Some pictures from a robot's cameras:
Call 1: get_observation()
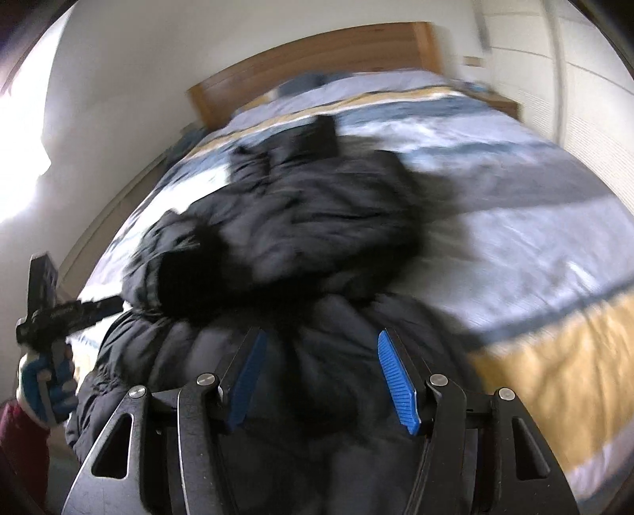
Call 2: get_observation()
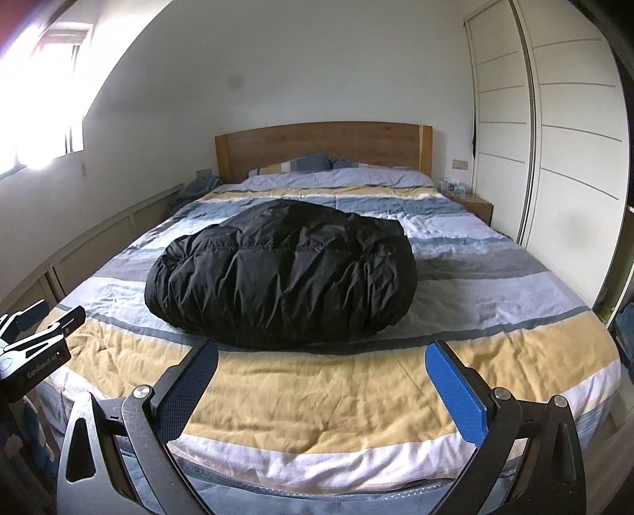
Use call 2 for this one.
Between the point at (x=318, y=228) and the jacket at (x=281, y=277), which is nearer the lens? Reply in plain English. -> The jacket at (x=281, y=277) is nearer the lens.
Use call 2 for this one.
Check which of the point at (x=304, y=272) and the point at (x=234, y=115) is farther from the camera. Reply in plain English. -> The point at (x=234, y=115) is farther.
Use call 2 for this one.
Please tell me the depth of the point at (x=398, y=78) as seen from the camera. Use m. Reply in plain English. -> Roughly 1.509 metres from the viewpoint.
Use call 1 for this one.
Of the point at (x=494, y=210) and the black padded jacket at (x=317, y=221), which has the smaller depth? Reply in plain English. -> The black padded jacket at (x=317, y=221) sits closer.
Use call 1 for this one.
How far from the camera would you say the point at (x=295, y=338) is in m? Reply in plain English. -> It's roughly 0.219 metres from the lens.
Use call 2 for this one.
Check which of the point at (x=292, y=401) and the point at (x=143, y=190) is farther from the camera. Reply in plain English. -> The farther one is the point at (x=143, y=190).
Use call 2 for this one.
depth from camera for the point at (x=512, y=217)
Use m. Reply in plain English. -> About 1.390 metres from the camera.
